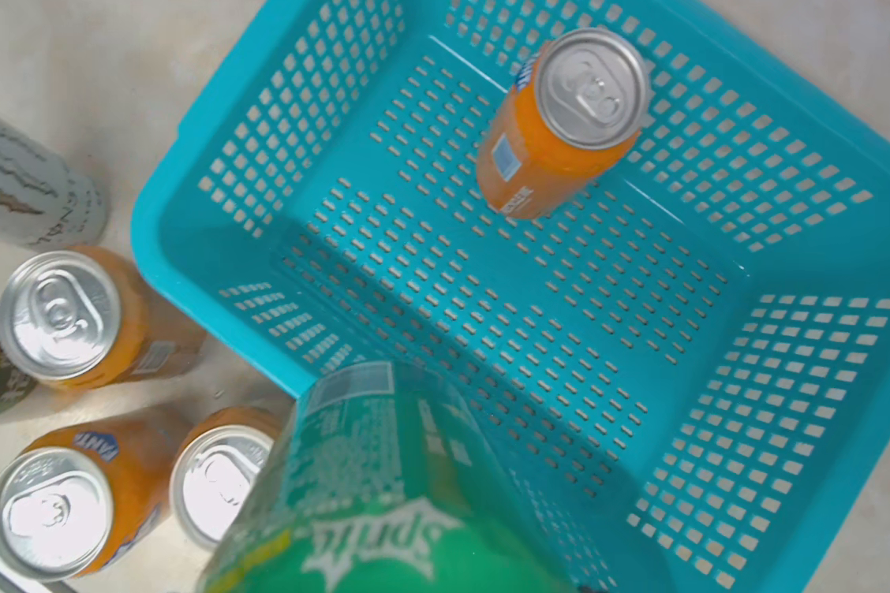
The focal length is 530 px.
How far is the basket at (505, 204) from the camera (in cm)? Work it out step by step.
True span: about 35.5 cm
Edge pixels: (252, 23), (873, 468)
Span in pixels = sqrt((873 - 252)^2 + (468 - 23)^2) = 764 px
Depth = focal length * true span / span in pixels = 530 * 35.5 / 764 = 24.6 cm
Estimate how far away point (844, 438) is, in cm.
25.2
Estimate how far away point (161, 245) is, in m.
0.248
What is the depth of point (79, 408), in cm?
34.7
